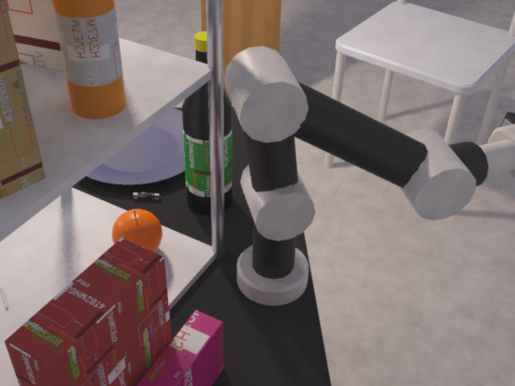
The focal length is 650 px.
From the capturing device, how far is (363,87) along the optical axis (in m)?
2.655

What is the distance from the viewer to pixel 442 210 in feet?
2.606

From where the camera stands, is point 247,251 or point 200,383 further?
point 247,251

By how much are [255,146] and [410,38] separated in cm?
134.5

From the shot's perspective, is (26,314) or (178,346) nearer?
(178,346)

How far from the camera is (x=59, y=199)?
1.079 m

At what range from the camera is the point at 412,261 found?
1.879 meters

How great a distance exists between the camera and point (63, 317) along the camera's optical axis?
61.9cm

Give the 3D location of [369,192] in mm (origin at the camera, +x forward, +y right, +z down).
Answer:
(2122, 365, -1)

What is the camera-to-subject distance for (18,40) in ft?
2.537

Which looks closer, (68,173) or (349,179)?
(68,173)

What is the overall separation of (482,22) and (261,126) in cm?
277.3

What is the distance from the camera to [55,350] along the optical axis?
1.935 feet

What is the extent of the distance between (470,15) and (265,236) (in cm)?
277.2

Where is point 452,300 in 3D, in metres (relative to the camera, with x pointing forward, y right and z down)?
(1.768, 0.529, 0.291)

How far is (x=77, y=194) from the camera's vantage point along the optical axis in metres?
1.090

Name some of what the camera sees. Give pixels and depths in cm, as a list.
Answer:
- battery (146, 195): 109.6 cm

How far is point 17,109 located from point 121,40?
315mm
